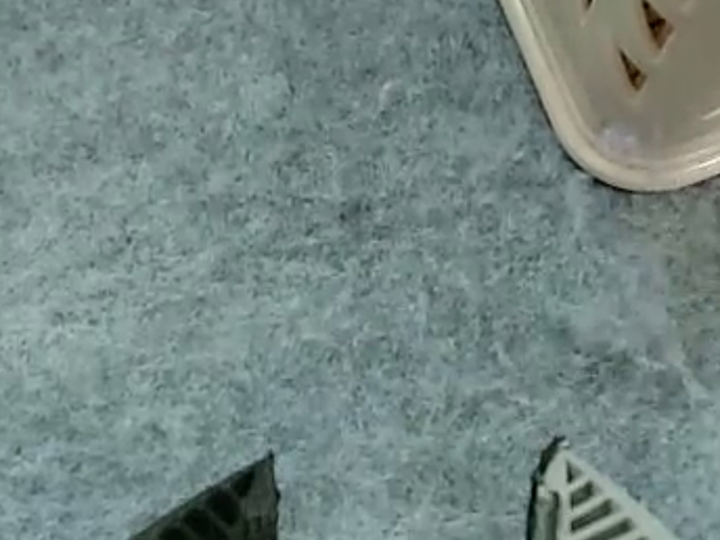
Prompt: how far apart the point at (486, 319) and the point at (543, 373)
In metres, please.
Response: 0.014 m

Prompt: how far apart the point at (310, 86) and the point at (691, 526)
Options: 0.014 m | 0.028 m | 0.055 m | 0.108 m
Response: 0.108 m

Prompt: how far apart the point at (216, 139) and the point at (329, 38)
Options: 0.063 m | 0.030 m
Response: 0.030 m

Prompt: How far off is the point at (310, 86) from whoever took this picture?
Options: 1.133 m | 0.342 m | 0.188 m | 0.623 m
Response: 0.188 m

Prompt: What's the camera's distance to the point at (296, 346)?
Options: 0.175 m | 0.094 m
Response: 0.175 m

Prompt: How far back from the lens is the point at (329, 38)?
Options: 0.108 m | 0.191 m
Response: 0.191 m

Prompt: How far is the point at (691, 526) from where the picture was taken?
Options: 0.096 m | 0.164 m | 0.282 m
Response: 0.164 m

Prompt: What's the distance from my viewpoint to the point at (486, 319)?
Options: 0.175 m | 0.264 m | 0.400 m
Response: 0.175 m

